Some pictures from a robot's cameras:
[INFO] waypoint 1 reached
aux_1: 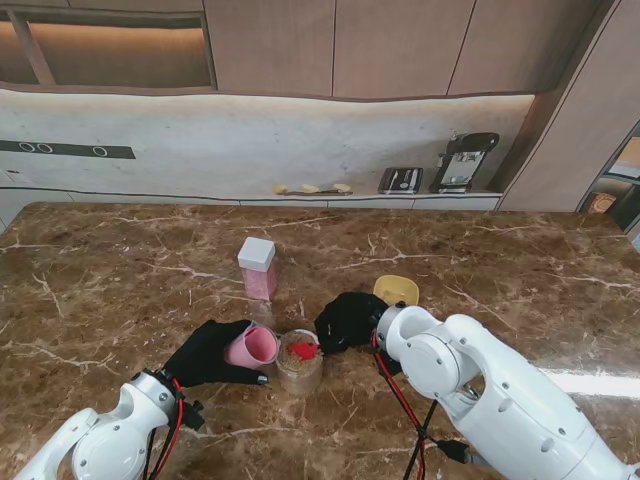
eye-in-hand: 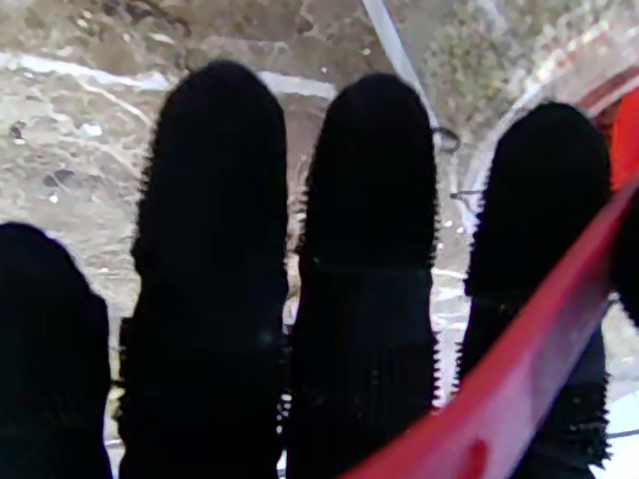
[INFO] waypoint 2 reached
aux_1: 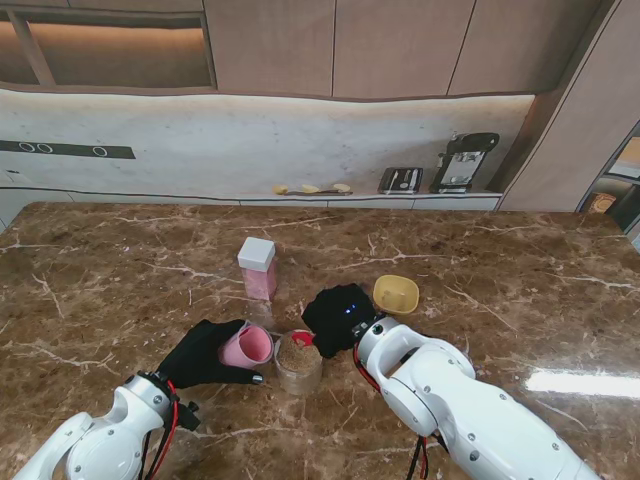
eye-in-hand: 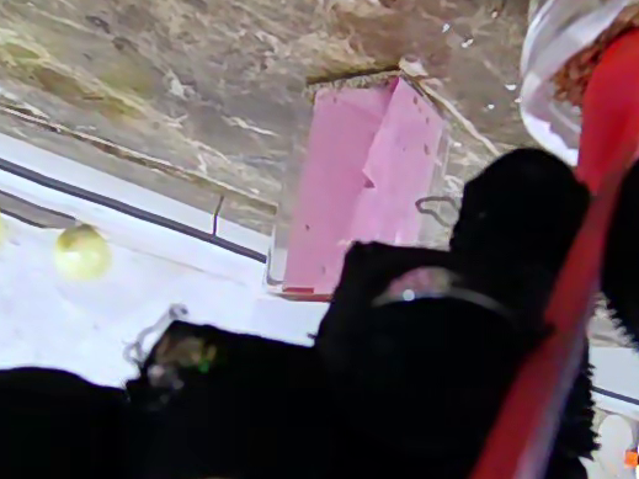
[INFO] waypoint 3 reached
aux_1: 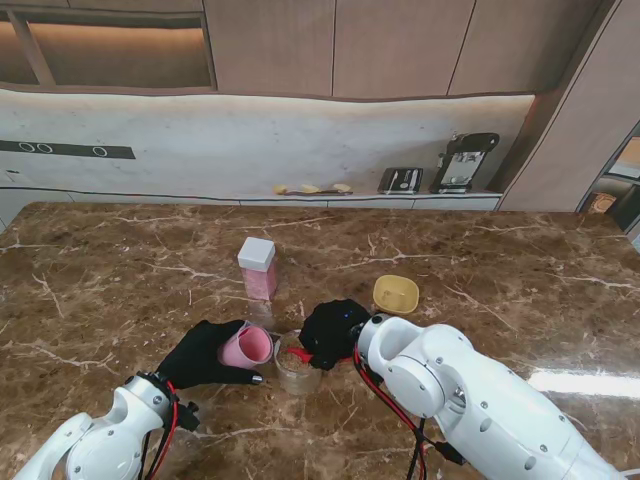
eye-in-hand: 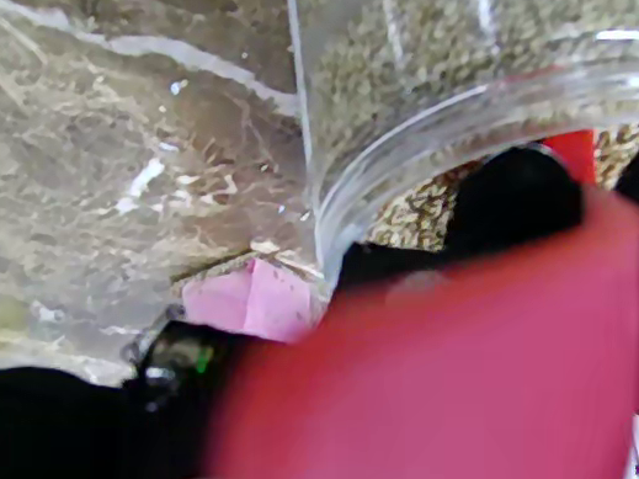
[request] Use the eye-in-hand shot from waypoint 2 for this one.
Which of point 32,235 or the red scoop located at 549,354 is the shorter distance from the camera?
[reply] the red scoop located at 549,354
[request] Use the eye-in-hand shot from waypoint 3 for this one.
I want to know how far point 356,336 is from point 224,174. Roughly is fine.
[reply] 19 cm
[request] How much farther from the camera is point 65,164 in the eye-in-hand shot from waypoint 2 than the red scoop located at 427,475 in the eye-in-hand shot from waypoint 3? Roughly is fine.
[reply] 44 cm
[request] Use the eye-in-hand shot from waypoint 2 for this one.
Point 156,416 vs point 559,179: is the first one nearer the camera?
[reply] yep
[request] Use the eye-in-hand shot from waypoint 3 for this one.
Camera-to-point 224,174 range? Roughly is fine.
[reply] 25 cm
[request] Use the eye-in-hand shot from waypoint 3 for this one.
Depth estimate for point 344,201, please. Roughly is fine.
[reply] 11 cm
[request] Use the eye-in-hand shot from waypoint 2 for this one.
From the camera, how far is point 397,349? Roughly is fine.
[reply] 7 cm
